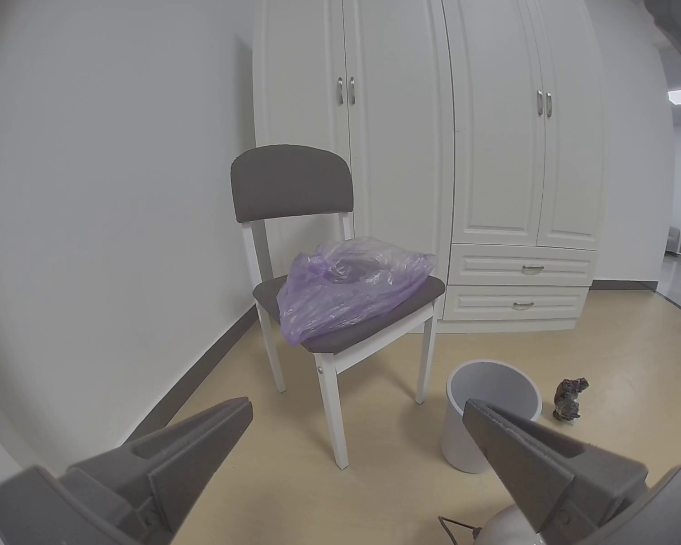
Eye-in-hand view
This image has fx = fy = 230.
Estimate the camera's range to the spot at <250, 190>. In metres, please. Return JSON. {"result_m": 0.571}
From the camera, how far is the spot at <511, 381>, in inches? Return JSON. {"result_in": 18.6}
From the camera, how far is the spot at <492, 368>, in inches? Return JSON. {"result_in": 20.2}
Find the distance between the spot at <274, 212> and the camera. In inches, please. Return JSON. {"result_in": 24.7}
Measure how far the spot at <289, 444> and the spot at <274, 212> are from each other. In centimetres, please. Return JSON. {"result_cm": 66.8}
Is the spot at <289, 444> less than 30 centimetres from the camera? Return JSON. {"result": false}
